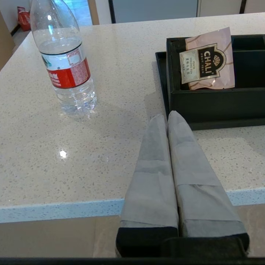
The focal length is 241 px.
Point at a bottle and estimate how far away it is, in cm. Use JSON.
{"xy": [66, 62], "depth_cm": 33.8}
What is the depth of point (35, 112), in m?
0.429
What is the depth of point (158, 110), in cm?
41.1
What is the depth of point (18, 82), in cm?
50.4
